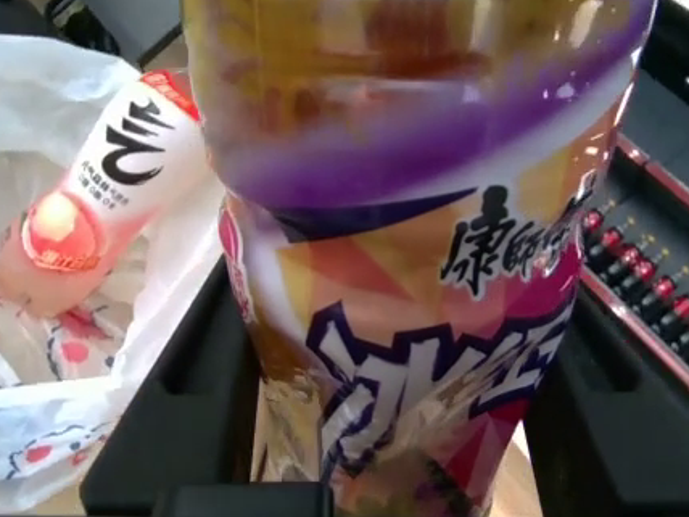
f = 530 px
Prompt: depth check: the spot at pixel (42, 301) vs the spot at pixel (422, 503), which is farther
Response: the spot at pixel (42, 301)

Prompt: depth check: the spot at pixel (8, 366) vs the spot at pixel (280, 297), which is farther
Response: the spot at pixel (8, 366)

Prompt: Let me know the depth of the spot at pixel (411, 417). [inches]
Response: around 3.2 inches

